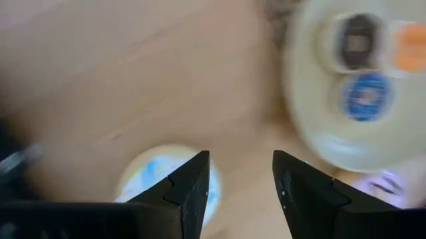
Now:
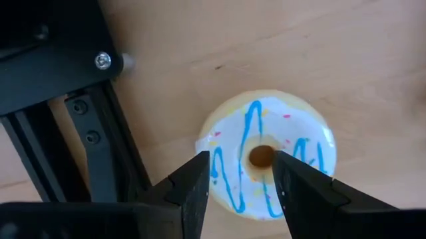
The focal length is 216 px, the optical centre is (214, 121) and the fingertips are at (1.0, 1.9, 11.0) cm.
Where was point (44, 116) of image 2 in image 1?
out of view
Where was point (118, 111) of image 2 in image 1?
[36, 191]
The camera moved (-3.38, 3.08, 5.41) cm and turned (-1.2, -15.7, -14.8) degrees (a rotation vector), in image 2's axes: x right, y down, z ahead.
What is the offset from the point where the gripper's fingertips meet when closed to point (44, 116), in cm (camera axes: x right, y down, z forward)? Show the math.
In image 1: out of view, so can't triangulate
Depth ~ 15.0 cm
Right of the camera ~ -12.0 cm
Down from the camera ~ -0.4 cm
Offset = (right, down, depth) - fingertips = (-12.0, -0.4, 15.0) - (1.0, 1.9, 11.0) = (-13.0, -2.3, 4.0) cm
Is that point where the fingertips would close? no
